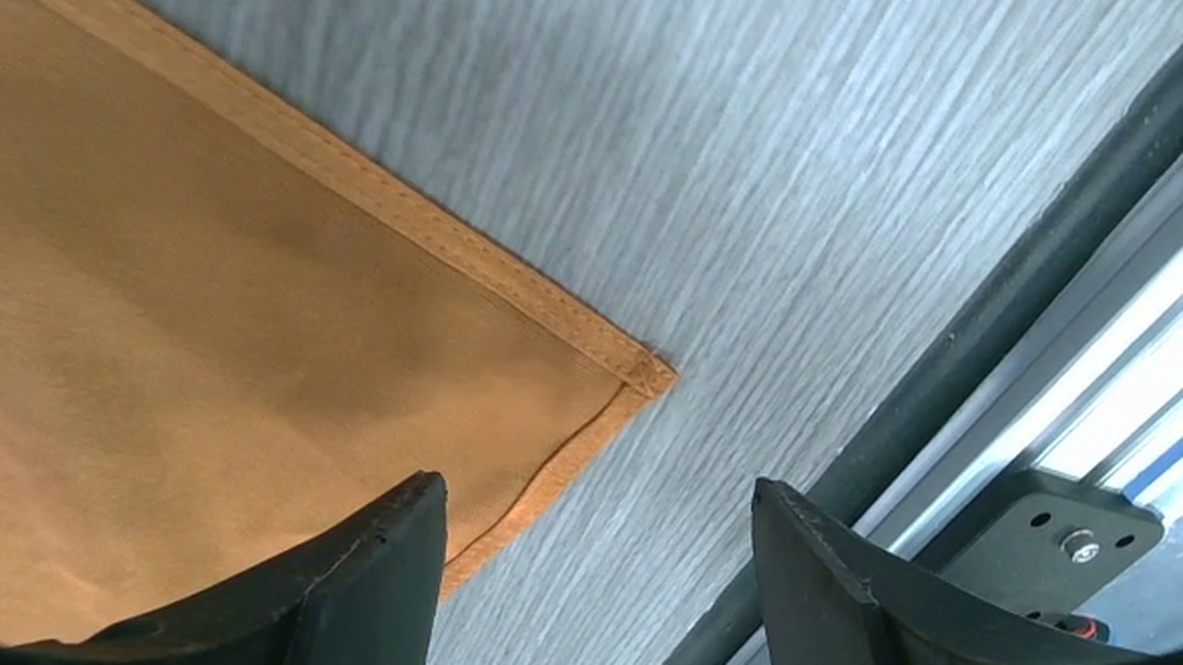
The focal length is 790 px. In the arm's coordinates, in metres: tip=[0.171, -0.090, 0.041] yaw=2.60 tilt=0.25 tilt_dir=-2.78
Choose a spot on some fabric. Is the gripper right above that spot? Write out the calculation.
Fabric: at (231, 334)
Going straight down, the gripper lands at: (576, 391)
Offset right in the picture ≈ -0.067 m
Offset up in the picture ≈ 0.023 m
Picture right, in the arm's axes = (cos(yaw), sin(yaw)) = (cos(2.60), sin(2.60)) = (-0.857, 0.516)
Picture up, in the arm's axes = (-sin(yaw), cos(yaw)) = (-0.516, -0.857)
Move = offset right · picture right + offset up · picture up = -0.067 · (-0.857, 0.516) + 0.023 · (-0.516, -0.857) = (0.046, -0.054) m
Target = tip + move = (0.171, -0.090) + (0.046, -0.054) = (0.217, -0.144) m
Distance to move = √(0.046² + (-0.054)²) = 0.071 m
Lined up (within 0.02 m)? 0.071 ≥ 0.02, so no
